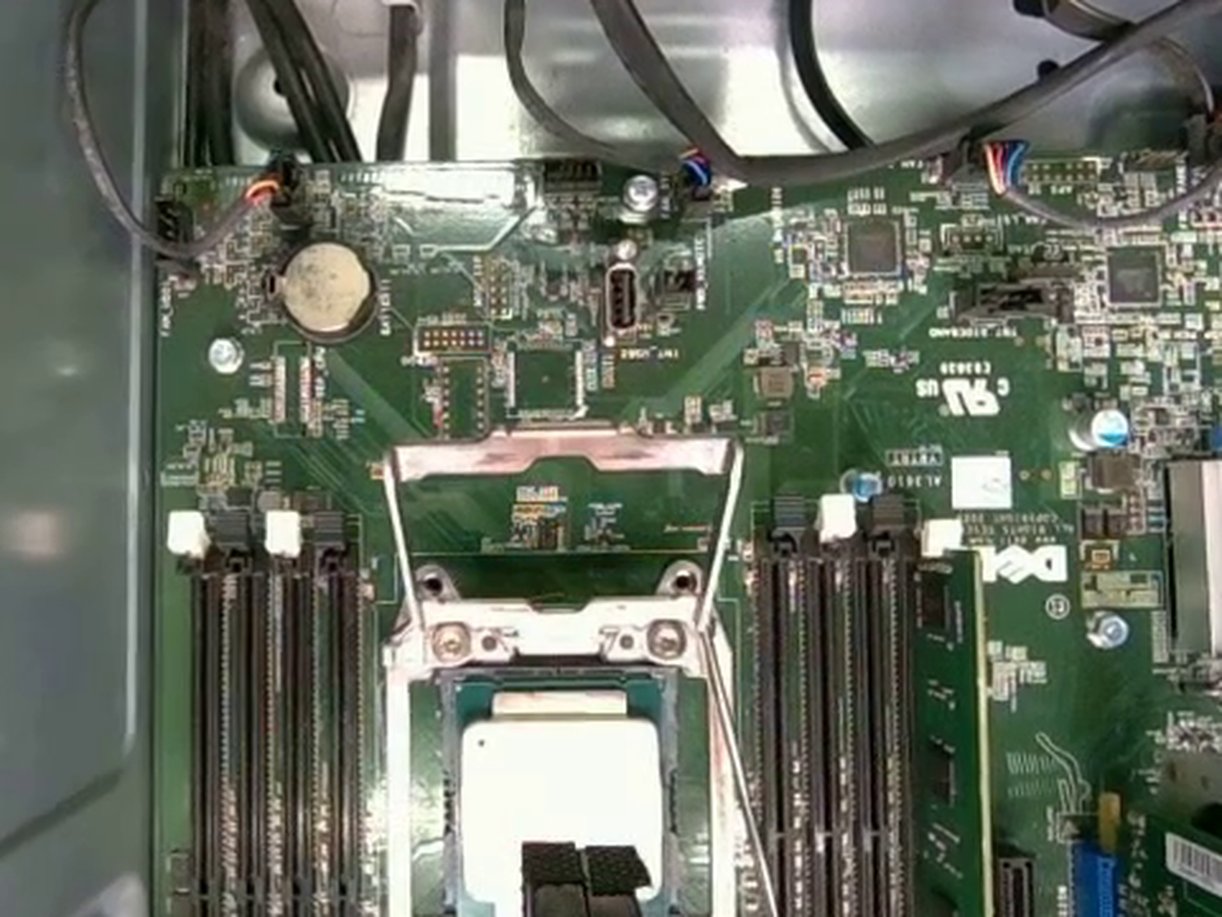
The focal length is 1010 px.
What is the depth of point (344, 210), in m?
0.231
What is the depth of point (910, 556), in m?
0.215
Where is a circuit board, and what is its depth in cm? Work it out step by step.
Position in the image: (879, 360)
Edges: (156, 597), (1169, 612)
Size in pixels = √((1169 - 156)² + (612 - 597)²) = 1013 px
True size ≈ 22.5 cm
Distance from the camera = focal length · true size / size in pixels = 1010 · 22.5 / 1013 = 22.4 cm
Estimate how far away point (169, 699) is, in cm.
22.4
